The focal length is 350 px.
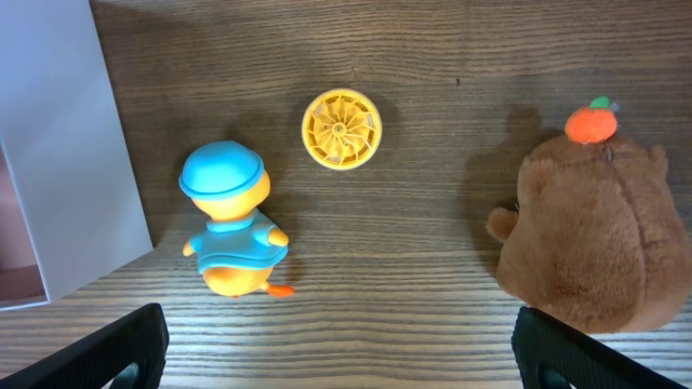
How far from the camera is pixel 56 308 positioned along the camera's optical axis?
294 millimetres

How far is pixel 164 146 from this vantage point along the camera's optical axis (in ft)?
0.860

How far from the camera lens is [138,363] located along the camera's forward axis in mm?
82

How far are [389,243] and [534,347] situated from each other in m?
0.175

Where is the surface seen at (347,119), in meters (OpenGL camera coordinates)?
(0.003, 0.047, -0.223)

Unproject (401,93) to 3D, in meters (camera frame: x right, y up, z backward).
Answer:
(0.041, 0.069, -0.241)

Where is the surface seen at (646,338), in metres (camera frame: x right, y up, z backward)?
(0.221, -0.106, -0.254)

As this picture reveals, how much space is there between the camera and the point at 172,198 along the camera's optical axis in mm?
268

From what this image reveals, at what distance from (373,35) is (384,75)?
1.08 inches

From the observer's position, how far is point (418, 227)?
255 millimetres

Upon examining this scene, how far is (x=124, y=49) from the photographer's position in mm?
253

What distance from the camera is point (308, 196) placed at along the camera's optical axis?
25.8 centimetres

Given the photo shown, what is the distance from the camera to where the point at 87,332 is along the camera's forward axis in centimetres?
29.5

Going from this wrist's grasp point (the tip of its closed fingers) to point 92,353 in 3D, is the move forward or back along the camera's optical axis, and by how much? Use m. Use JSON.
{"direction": "back", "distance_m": 0.027}

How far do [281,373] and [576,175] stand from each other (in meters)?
0.254

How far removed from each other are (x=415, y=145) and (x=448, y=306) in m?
0.123

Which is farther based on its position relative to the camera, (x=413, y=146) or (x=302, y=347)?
(x=302, y=347)

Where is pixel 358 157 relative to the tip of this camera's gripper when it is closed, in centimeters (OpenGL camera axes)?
(1.0, 5.8, -13.3)

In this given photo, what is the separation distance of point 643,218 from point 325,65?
0.201 m

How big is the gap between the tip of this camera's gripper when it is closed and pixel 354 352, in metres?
0.202

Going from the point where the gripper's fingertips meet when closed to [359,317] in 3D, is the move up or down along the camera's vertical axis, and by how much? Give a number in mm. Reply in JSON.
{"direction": "down", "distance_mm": 61}

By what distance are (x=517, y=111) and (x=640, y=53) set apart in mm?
82

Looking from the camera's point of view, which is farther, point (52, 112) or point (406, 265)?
point (406, 265)

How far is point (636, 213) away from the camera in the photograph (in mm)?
168
